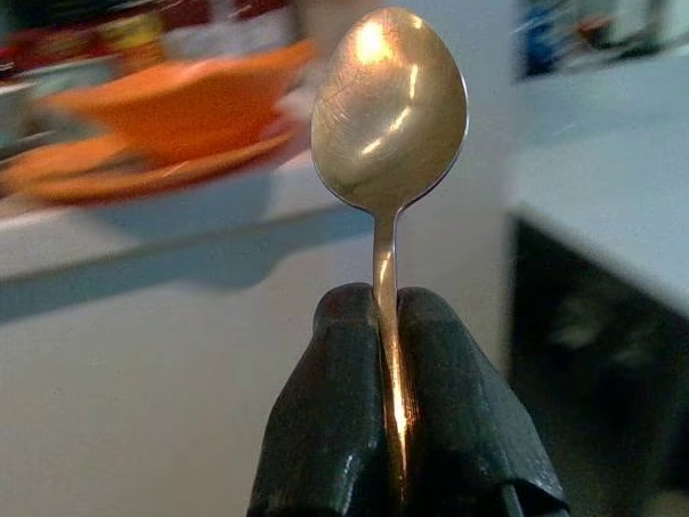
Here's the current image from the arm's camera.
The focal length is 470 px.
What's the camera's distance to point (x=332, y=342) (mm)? 73
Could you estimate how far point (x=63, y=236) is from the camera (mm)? 272
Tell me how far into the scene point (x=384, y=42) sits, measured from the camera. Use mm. 121
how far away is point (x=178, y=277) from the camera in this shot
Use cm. 31.0
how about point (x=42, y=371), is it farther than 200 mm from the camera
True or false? true
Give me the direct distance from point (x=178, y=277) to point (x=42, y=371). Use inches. 4.7
